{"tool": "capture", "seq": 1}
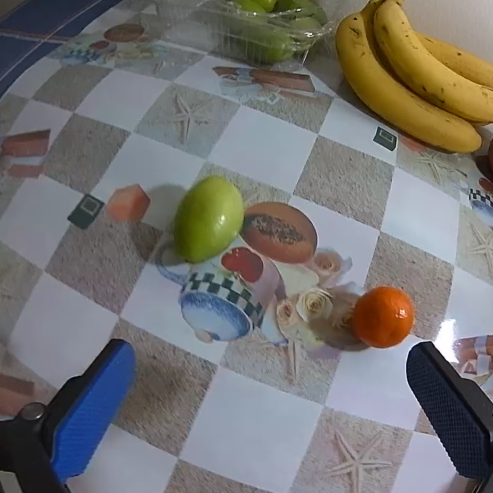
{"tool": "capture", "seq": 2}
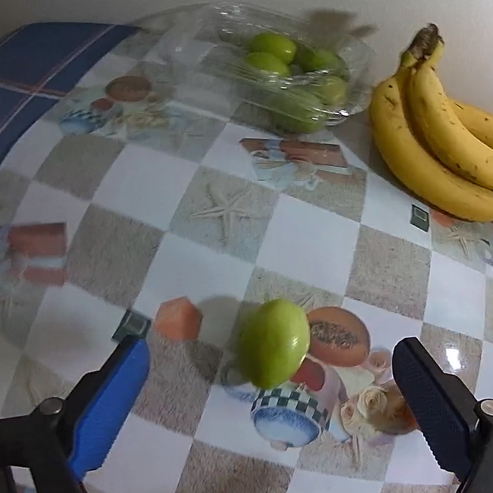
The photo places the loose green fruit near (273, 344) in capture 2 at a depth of 17.3cm.
